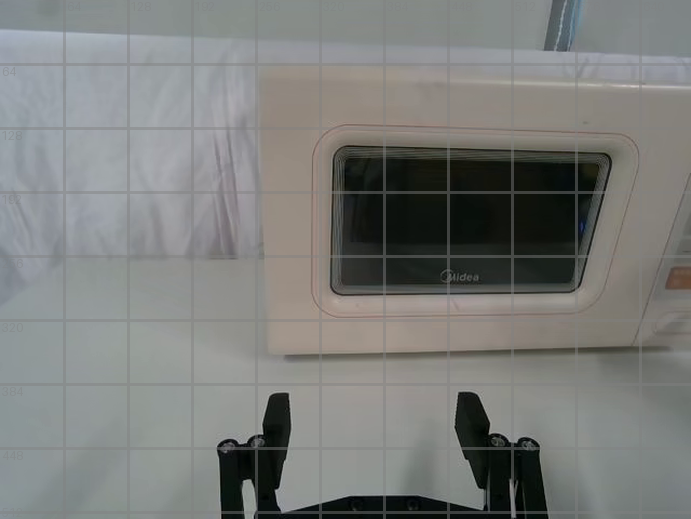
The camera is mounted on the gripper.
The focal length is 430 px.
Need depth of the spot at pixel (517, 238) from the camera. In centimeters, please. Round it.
37 cm
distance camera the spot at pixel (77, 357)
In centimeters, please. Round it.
40 cm
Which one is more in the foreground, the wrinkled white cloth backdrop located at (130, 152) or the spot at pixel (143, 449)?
the spot at pixel (143, 449)
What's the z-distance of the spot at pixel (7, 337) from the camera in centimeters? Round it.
43 cm
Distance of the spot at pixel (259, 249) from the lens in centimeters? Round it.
71 cm
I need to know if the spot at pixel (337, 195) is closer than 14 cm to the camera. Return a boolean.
false
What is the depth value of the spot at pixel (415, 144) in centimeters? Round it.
32 cm
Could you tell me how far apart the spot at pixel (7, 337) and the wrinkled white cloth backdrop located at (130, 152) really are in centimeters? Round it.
31 cm
